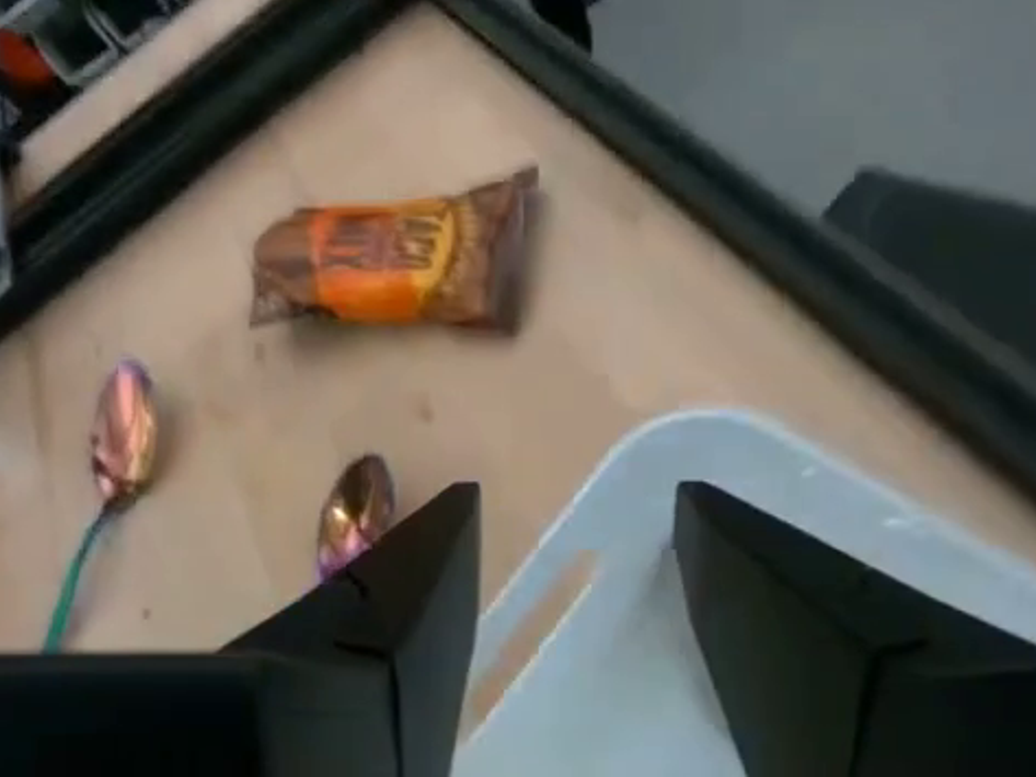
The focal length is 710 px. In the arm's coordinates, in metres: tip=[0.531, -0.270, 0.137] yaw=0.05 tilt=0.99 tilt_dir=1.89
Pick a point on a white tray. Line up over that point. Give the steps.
White tray: at (607, 712)
Where the gripper would land: (702, 661)
Gap right in the image ≈ -0.028 m
Gap up in the image ≈ -0.013 m
Image right, in the arm's axes = (cos(yaw), sin(yaw)) = (cos(0.05), sin(0.05)) = (0.999, 0.050)
Image up, in the arm's axes = (-sin(yaw), cos(yaw)) = (-0.050, 0.999)
Move = gap right × image right + gap up × image up = -0.028 × (0.999, 0.050) + (-0.013) × (-0.050, 0.999) = (-0.027, -0.014) m
New position = tip + move = (0.531, -0.270) + (-0.027, -0.014) = (0.504, -0.284) m
Length of the move = √((-0.027)² + (-0.014)²) = 0.030 m
Lined up to begin with (within 0.02 m)? 0.030 ≥ 0.02, so no
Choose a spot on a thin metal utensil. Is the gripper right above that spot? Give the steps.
Thin metal utensil: at (125, 416)
Where the gripper would land: (702, 661)
Gap right in the image ≈ -0.227 m
Gap up in the image ≈ 0.112 m
Image right, in the arm's axes = (cos(yaw), sin(yaw)) = (cos(0.05), sin(0.05)) = (0.999, 0.050)
Image up, in the arm's axes = (-sin(yaw), cos(yaw)) = (-0.050, 0.999)
Move = gap right × image right + gap up × image up = -0.227 × (0.999, 0.050) + 0.112 × (-0.050, 0.999) = (-0.232, 0.101) m
New position = tip + move = (0.531, -0.270) + (-0.232, 0.101) = (0.299, -0.169) m
Length of the move = √((-0.232)² + 0.101²) = 0.253 m
Lined up (within 0.02 m)? 0.253 ≥ 0.02, so no
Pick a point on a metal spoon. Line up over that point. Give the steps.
Metal spoon: at (355, 515)
Where the gripper would land: (702, 661)
Gap right in the image ≈ -0.107 m
Gap up in the image ≈ 0.052 m
Image right, in the arm's axes = (cos(yaw), sin(yaw)) = (cos(0.05), sin(0.05)) = (0.999, 0.050)
Image up, in the arm's axes = (-sin(yaw), cos(yaw)) = (-0.050, 0.999)
Move = gap right × image right + gap up × image up = -0.107 × (0.999, 0.050) + 0.052 × (-0.050, 0.999) = (-0.109, 0.047) m
New position = tip + move = (0.531, -0.270) + (-0.109, 0.047) = (0.422, -0.223) m
Length of the move = √((-0.109)² + 0.047²) = 0.119 m
Lined up to begin with (within 0.02 m)? 0.119 ≥ 0.02, so no
